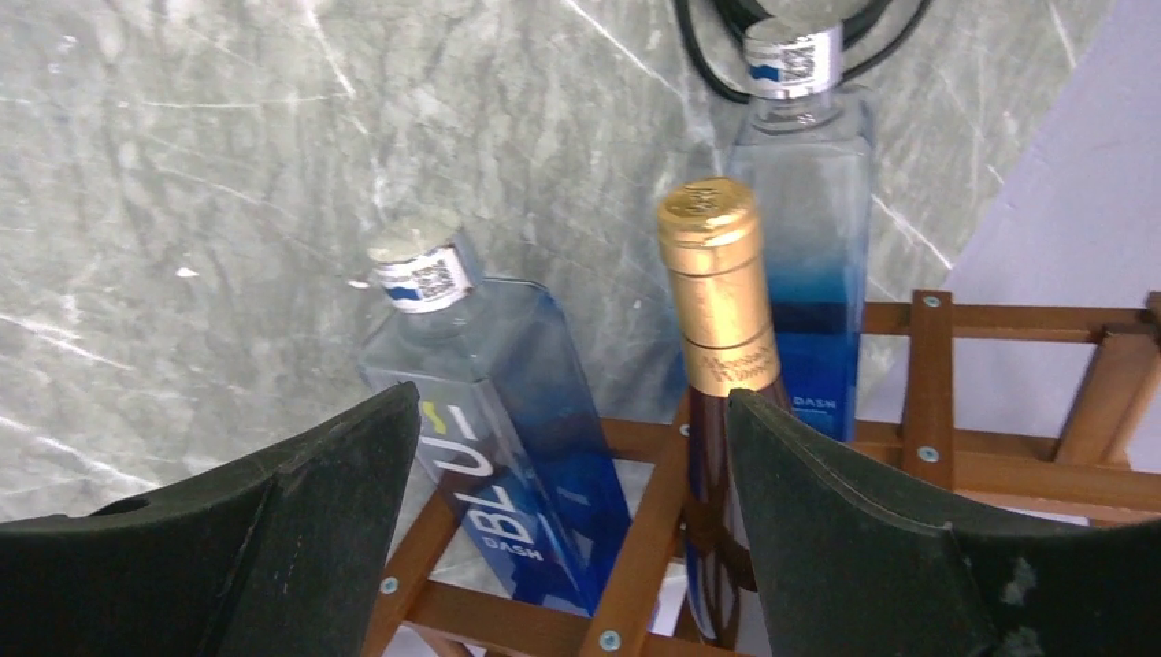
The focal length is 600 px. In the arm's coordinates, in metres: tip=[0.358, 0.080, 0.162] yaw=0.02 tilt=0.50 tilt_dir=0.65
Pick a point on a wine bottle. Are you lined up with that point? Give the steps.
Wine bottle: pixel (707, 212)
Spot straight below the gripper: (484, 265)
Error right in the image ≈ 0.048 m
Error up in the image ≈ 0.036 m
Image right, in the arm's axes = (cos(yaw), sin(yaw)) = (cos(0.02), sin(0.02)) = (1.000, 0.020)
Image up, in the arm's axes = (-sin(yaw), cos(yaw)) = (-0.020, 1.000)
Move = error right × image right + error up × image up = 0.048 × (1.000, 0.020) + 0.036 × (-0.020, 1.000) = (0.047, 0.037) m
New position = tip + move = (0.358, 0.080) + (0.047, 0.037) = (0.405, 0.117) m
Distance to move = √(0.047² + 0.037²) = 0.060 m
Lined up (within 0.02 m)? 0.060 ≥ 0.02, so no
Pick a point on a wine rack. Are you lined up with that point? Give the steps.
Wine rack: pixel (1061, 472)
Spot straight below the gripper: (484, 265)
Error right in the image ≈ 0.202 m
Error up in the image ≈ -0.085 m
Image right, in the arm's axes = (cos(yaw), sin(yaw)) = (cos(0.02), sin(0.02)) = (1.000, 0.020)
Image up, in the arm's axes = (-sin(yaw), cos(yaw)) = (-0.020, 1.000)
Move = error right × image right + error up × image up = 0.202 × (1.000, 0.020) + (-0.085) × (-0.020, 1.000) = (0.204, -0.081) m
New position = tip + move = (0.358, 0.080) + (0.204, -0.081) = (0.562, -0.001) m
Distance to move = √(0.204² + (-0.081)²) = 0.219 m
Lined up (within 0.02 m)? 0.219 ≥ 0.02, so no
